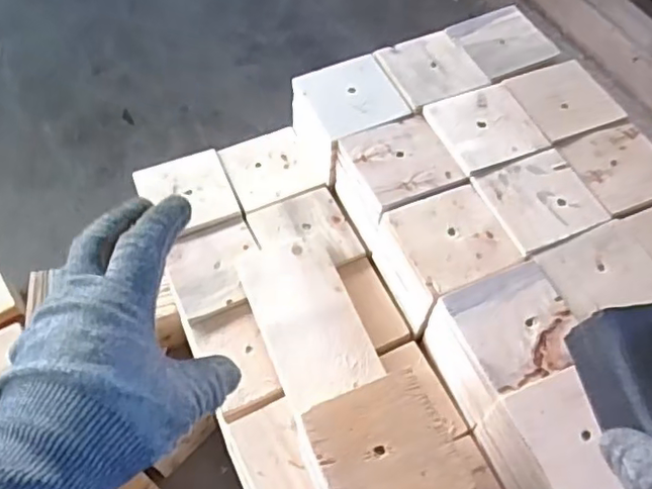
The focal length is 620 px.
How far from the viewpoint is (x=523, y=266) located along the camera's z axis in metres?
0.51

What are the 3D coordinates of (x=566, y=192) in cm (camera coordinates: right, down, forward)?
(21.3, -4.6, 55.3)

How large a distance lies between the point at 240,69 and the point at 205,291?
0.70m

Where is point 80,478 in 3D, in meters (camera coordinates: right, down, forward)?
(-0.106, 0.101, 0.269)

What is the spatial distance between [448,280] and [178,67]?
0.84 metres

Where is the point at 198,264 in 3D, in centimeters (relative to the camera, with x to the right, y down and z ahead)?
(-12.1, 1.9, 59.6)

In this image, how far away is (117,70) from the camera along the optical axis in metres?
1.17

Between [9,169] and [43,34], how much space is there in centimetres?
34.0

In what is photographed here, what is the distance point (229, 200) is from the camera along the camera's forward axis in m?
0.64

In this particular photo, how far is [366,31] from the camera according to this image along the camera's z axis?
4.105 feet

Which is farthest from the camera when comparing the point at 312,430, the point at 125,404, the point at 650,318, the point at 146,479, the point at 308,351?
the point at 146,479

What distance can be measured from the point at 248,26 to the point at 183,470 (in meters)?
0.86

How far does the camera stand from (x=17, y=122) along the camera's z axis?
1117 millimetres

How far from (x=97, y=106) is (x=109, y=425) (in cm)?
95.7

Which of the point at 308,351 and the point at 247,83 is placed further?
the point at 247,83

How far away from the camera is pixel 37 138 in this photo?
1084 millimetres

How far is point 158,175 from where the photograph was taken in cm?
65.8

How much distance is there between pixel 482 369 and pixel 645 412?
160 millimetres

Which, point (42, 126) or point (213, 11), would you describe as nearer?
point (42, 126)

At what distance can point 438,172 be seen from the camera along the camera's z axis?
0.57 metres

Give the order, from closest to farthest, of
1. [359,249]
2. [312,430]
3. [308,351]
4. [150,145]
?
1. [312,430]
2. [308,351]
3. [359,249]
4. [150,145]

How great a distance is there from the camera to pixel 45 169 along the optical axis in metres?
1.05
